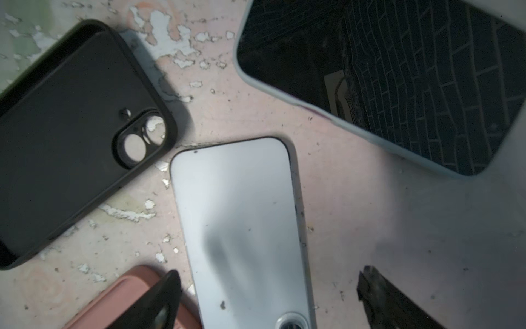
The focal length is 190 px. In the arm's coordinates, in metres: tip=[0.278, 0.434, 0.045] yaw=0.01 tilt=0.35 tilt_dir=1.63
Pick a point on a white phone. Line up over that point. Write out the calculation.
White phone: at (241, 227)
Going straight down, the gripper lands at: (266, 255)
Error right in the image ≈ -0.015 m
Error up in the image ≈ 0.016 m
Image right, in the arm's axes = (cos(yaw), sin(yaw)) = (cos(0.01), sin(0.01)) = (1.000, 0.010)
Image up, in the arm's axes = (-sin(yaw), cos(yaw)) = (-0.010, 1.000)
Move = error right × image right + error up × image up = -0.015 × (1.000, 0.010) + 0.016 × (-0.010, 1.000) = (-0.015, 0.016) m
Target = tip + move = (0.278, 0.434) + (-0.015, 0.016) = (0.263, 0.450) m
Length of the move = √((-0.015)² + 0.016²) = 0.022 m
Lined up before the move (within 0.02 m)? 0.022 ≥ 0.02, so no
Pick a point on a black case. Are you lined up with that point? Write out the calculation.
Black case: at (71, 136)
Going straight down, the gripper lands at: (266, 255)
Error right in the image ≈ -0.111 m
Error up in the image ≈ 0.068 m
Image right, in the arm's axes = (cos(yaw), sin(yaw)) = (cos(0.01), sin(0.01)) = (1.000, 0.010)
Image up, in the arm's axes = (-sin(yaw), cos(yaw)) = (-0.010, 1.000)
Move = error right × image right + error up × image up = -0.111 × (1.000, 0.010) + 0.068 × (-0.010, 1.000) = (-0.112, 0.067) m
Target = tip + move = (0.278, 0.434) + (-0.112, 0.067) = (0.166, 0.501) m
Length of the move = √((-0.112)² + 0.067²) = 0.131 m
Lined up (within 0.02 m)? 0.131 ≥ 0.02, so no
